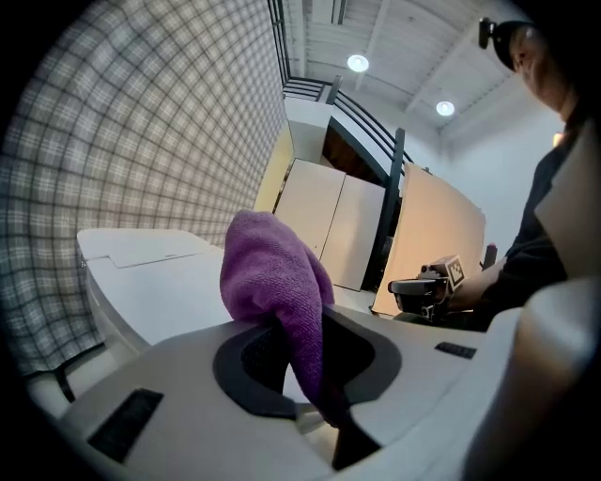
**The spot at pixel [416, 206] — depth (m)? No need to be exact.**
Roughly 1.34m.

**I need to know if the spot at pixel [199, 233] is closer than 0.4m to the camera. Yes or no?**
No.

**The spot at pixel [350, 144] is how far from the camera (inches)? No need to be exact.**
Roughly 93in.

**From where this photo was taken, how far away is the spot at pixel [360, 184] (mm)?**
Roughly 2209mm.

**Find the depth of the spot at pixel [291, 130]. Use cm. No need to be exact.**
Roughly 229cm.

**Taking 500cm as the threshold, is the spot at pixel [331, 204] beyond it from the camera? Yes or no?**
No.

